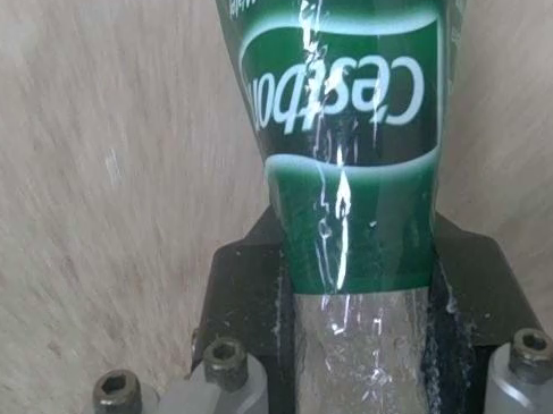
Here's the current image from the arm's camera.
**Question:** What distance is the spot at <413, 377> from the camera at? No need to be exact.
**Answer:** 11 centimetres

**Question:** What distance is the spot at <404, 397> from the camera at? No need to be exact.
**Answer:** 11 centimetres

**Question:** What distance is the spot at <321, 388> from the camera at? No need to be exact.
**Answer:** 11 centimetres

**Question:** What distance is the spot at <413, 357> from the camera at? No need to be exact.
**Answer:** 11 centimetres

**Question:** How far apart are the spot at <413, 377> and the spot at <321, 388> in real space, point to point? No need to be exact.
**Answer:** 2 centimetres

